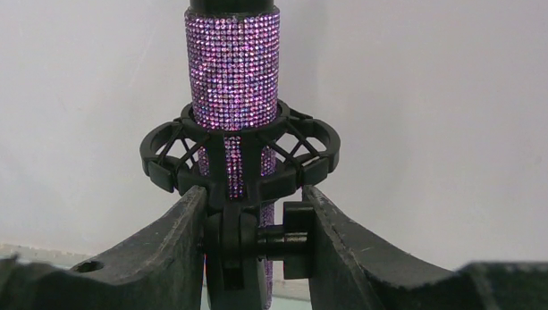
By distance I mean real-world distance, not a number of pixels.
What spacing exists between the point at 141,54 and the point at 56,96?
11.7 cm

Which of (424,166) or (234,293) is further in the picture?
(424,166)

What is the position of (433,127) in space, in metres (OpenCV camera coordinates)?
(0.144, -0.025, 0.355)

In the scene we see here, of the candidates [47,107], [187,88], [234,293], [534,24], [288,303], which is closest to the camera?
[234,293]

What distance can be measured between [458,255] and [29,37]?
51.2cm

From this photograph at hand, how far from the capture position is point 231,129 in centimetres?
17.0

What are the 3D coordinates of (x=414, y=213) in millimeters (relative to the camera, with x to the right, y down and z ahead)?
(152, 63, 424)

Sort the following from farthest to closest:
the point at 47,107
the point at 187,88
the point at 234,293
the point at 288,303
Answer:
the point at 288,303 → the point at 47,107 → the point at 187,88 → the point at 234,293

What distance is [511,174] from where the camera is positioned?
0.376 metres

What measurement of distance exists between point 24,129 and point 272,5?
0.393 m

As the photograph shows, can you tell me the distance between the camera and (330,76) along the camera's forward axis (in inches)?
13.24

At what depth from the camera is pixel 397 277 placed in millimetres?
66

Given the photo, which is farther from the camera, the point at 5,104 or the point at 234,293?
the point at 5,104

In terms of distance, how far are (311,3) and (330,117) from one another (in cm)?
10.6

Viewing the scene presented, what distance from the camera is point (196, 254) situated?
0.101 meters

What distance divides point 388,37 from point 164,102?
21.5 cm

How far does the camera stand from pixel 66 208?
504 mm

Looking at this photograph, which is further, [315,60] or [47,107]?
[47,107]

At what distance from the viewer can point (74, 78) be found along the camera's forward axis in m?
0.372

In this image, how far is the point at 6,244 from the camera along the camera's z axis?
1.898 ft

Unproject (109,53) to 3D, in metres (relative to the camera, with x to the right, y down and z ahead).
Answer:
(-0.154, -0.095, 0.350)

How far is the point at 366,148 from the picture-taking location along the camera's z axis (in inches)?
14.93

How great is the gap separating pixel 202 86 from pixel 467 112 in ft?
0.874
